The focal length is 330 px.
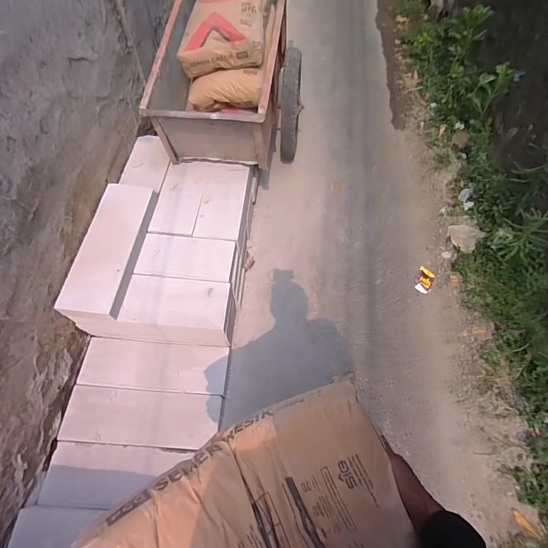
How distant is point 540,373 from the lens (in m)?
1.301

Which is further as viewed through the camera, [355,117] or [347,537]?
[355,117]

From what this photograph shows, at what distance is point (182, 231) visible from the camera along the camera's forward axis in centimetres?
140.5

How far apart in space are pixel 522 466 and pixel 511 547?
0.873ft

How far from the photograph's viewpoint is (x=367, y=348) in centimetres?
143.8

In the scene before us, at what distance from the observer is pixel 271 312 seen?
153.3cm

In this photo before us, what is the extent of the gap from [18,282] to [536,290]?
1.950 m

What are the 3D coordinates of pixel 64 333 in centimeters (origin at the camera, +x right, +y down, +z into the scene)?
(-78.0, 22.3, 122.5)

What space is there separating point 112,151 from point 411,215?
153.5cm

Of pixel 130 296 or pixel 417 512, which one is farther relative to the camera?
pixel 130 296

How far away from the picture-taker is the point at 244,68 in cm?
139.5

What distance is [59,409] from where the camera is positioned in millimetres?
1227

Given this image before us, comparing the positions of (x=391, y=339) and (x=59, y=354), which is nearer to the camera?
(x=59, y=354)

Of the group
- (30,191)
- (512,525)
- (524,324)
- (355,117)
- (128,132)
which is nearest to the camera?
(30,191)

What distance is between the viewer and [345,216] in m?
1.799

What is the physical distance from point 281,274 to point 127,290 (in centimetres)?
70.0

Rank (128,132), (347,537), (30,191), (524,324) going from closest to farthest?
(347,537)
(30,191)
(524,324)
(128,132)

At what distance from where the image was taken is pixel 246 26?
1341 millimetres

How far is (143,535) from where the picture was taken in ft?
1.486

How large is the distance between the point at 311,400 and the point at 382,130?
2.000m

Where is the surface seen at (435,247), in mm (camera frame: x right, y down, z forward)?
(843, -140, 1721)

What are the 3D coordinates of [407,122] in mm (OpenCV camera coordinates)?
(875, -992, 2161)

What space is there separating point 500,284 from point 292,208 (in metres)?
1.074
